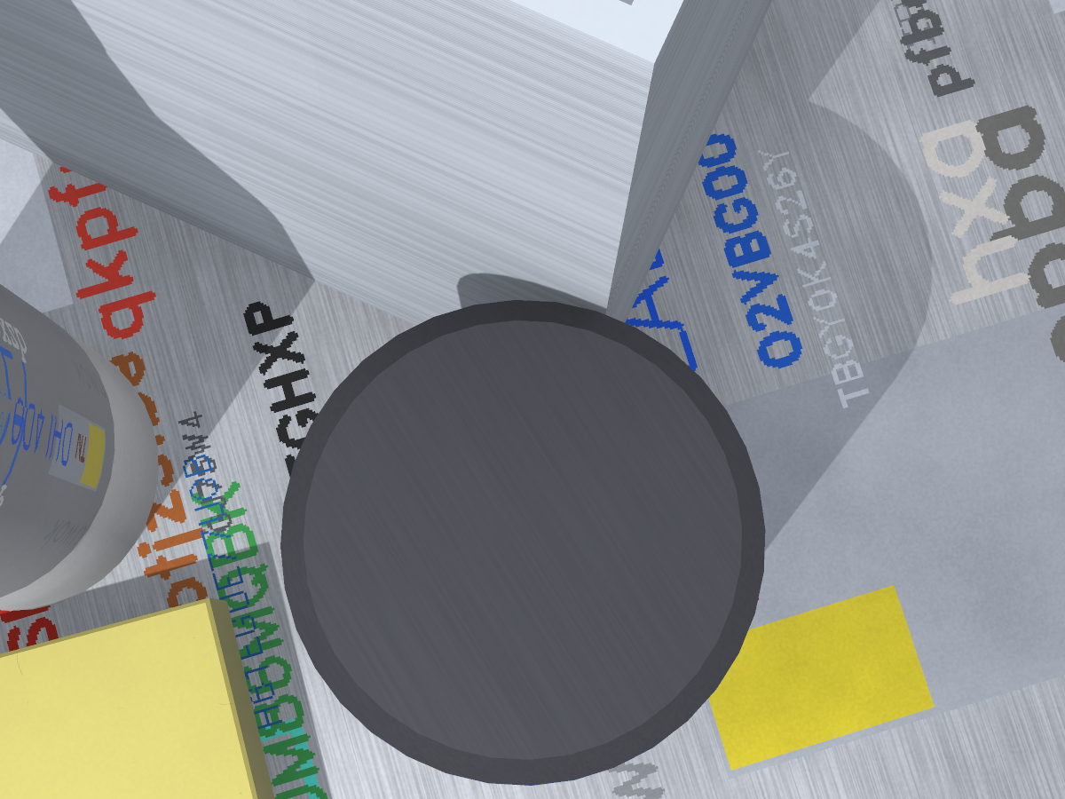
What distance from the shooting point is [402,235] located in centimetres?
29.5

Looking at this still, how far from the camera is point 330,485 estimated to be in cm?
26.9

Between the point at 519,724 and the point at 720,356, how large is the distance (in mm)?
139

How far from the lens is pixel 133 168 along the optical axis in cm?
34.9

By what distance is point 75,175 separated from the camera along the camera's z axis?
1.276ft

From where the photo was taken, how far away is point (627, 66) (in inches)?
6.60

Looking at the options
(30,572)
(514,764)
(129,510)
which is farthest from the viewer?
(129,510)

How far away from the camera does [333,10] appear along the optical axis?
0.192m

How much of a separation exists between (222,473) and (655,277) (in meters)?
0.102

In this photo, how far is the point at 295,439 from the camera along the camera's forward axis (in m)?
0.380

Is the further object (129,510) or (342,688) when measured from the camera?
(129,510)

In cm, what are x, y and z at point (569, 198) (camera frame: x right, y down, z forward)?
(0.5, -2.5, 22.4)

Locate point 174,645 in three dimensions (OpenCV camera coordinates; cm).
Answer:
(-7.1, 4.9, 35.2)

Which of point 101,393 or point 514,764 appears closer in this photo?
point 514,764

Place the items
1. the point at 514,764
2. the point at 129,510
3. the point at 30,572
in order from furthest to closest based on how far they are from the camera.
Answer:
the point at 129,510 > the point at 30,572 > the point at 514,764

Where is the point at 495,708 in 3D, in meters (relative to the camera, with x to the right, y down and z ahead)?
(-0.005, 0.046, 0.264)

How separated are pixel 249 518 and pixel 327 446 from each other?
0.374ft

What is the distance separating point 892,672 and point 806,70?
0.433 feet

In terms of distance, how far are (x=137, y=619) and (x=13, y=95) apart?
0.104 meters

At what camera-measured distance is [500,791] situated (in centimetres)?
37.0

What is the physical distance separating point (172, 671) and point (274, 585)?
3.3 centimetres

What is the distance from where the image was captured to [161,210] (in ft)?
1.271

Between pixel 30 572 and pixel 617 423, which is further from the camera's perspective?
pixel 30 572
